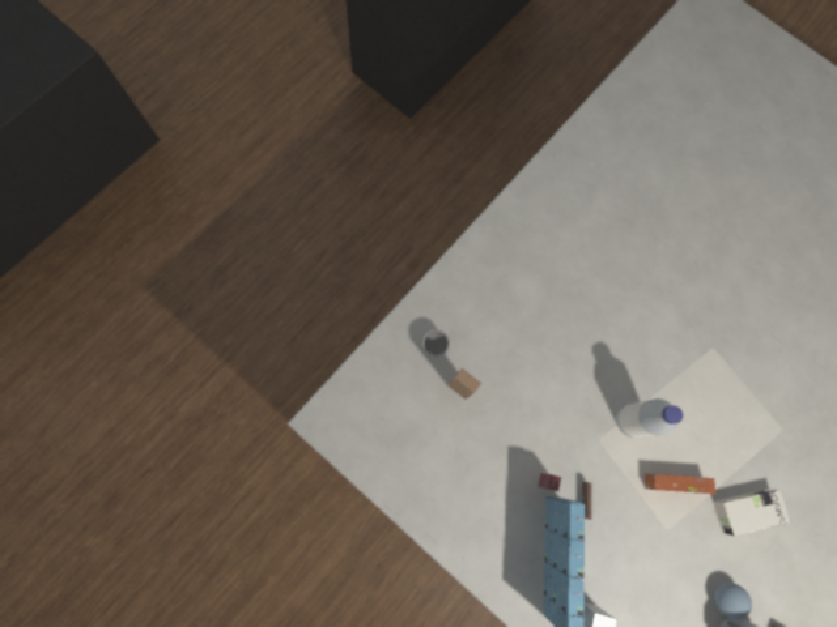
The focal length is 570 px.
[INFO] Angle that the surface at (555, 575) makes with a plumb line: 0 deg
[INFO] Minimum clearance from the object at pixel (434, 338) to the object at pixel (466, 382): 0.04 meters
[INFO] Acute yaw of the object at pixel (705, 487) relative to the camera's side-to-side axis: 4 deg
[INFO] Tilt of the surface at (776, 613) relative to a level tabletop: 0 deg
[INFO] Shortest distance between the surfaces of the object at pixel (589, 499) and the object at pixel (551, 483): 0.06 meters
